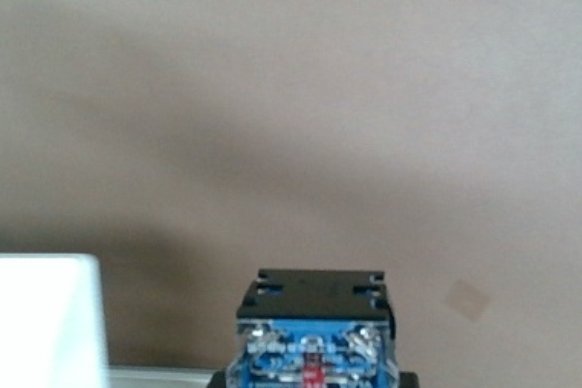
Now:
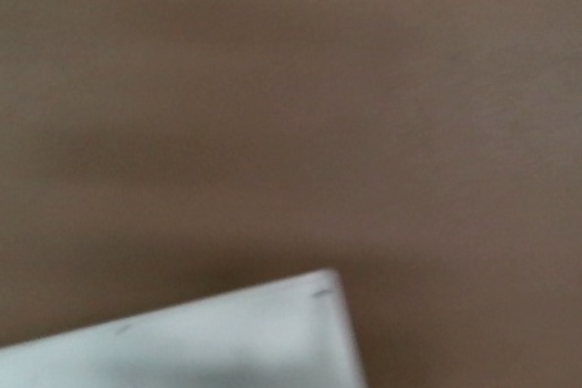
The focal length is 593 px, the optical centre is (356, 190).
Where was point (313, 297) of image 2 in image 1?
[69, 277]
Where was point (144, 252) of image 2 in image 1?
[45, 176]
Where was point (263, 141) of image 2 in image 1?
[169, 95]
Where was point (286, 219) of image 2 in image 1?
[177, 175]
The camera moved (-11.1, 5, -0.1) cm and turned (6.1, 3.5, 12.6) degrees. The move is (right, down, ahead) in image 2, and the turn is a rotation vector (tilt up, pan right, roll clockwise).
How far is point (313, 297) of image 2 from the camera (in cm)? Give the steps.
Match in image 1: (69, 277)
Lens distortion: small
Corrected for the turn = (69, 277) rotated by (-6.1, -3.5, -12.6) degrees = (49, 415)
Parallax in x = 49 - 313 = -264 px
Pixels from centre = 49 - 356 = -307 px
Depth = (focal length · move right - pixels from centre · move ahead) / parallax = (593 · (-11.1) - (-307) · (-0.1)) / (-264) = (-6582.3 - 30.7) / (-264) = -6613 / (-264) = 25.0 cm
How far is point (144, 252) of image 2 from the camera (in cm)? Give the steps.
Match in image 1: (45, 176)
Lens distortion: small
Corrected for the turn = (45, 176) rotated by (-6.1, -3.5, -12.6) degrees = (6, 315)
Parallax in x = 6 - 144 = -138 px
Pixels from centre = 6 - 356 = -350 px
Depth = (focal length · move right - pixels from centre · move ahead) / parallax = (593 · (-11.1) - (-350) · (-0.1)) / (-138) = (-6582.3 - 35) / (-138) = -6617.3 / (-138) = 48.0 cm
